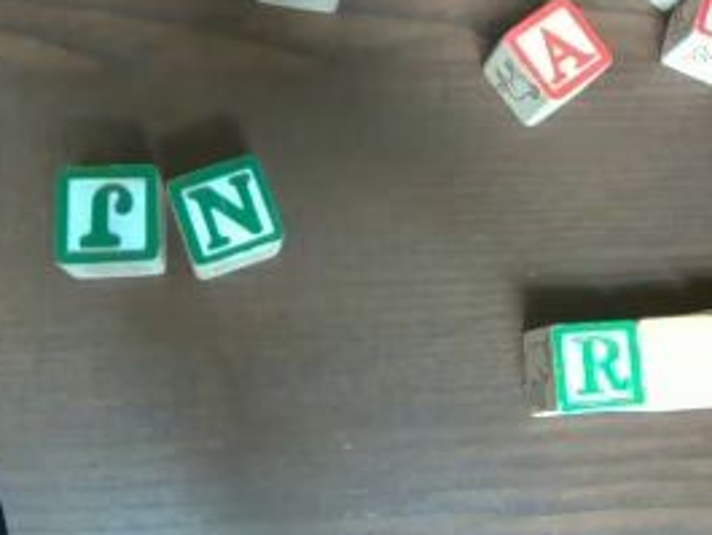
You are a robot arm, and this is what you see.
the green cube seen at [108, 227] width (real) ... 31 millimeters
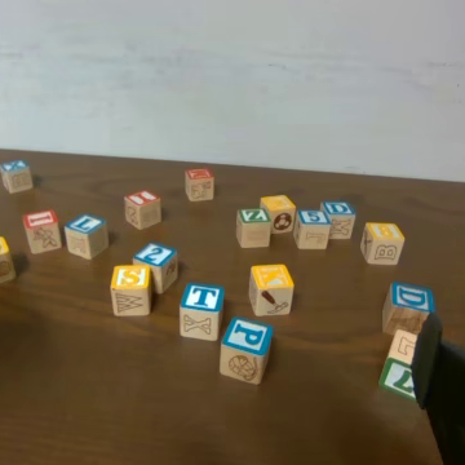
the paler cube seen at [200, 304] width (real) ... 32 millimeters
